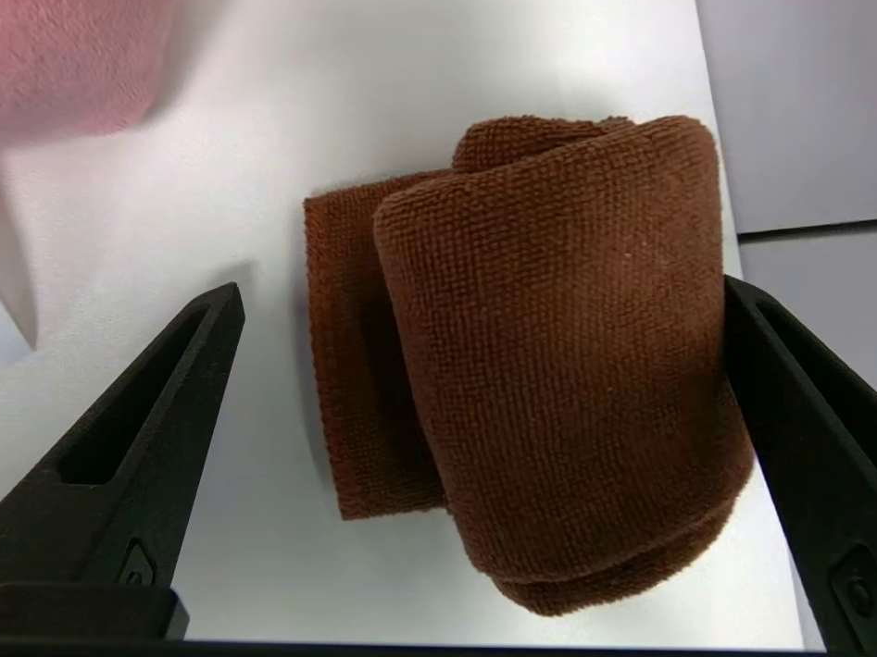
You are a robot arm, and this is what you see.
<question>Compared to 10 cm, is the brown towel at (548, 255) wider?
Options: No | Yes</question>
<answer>No</answer>
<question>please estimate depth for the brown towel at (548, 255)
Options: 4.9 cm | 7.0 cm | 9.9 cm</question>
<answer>9.9 cm</answer>
